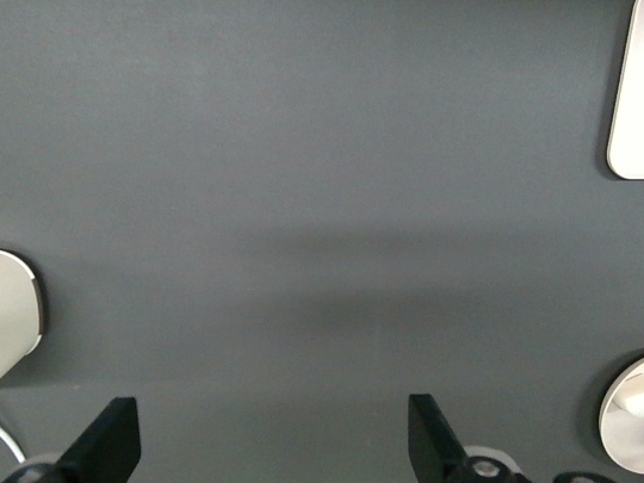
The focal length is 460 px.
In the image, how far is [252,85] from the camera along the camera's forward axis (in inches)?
19.70

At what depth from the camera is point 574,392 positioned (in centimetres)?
65.0

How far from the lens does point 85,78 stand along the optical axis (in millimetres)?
478

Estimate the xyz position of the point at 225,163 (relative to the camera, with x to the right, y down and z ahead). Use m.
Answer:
(-0.108, -0.087, 0.517)

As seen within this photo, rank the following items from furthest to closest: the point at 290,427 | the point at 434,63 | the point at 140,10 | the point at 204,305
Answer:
1. the point at 290,427
2. the point at 204,305
3. the point at 434,63
4. the point at 140,10

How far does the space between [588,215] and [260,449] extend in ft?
1.706

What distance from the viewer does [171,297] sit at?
547 millimetres

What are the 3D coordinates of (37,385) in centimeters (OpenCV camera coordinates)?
(-35.5, 18.0, 55.5)

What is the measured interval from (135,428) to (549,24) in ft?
1.882

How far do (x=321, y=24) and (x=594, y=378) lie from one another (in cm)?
58.7

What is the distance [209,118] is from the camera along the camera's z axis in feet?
1.652

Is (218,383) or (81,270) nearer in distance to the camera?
(81,270)

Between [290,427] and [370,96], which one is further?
[290,427]

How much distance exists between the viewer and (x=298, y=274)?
0.559 metres

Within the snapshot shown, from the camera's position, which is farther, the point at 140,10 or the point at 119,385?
the point at 119,385

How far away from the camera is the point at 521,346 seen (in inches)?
24.44

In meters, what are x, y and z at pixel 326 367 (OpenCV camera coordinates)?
(0.005, 0.163, 0.595)

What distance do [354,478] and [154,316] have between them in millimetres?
360

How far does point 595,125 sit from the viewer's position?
21.92 inches

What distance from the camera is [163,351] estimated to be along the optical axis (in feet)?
1.848

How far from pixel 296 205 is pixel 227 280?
12.3 cm

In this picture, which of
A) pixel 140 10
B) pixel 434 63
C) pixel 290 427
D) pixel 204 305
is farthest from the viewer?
pixel 290 427

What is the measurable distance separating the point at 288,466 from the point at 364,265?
0.303 metres
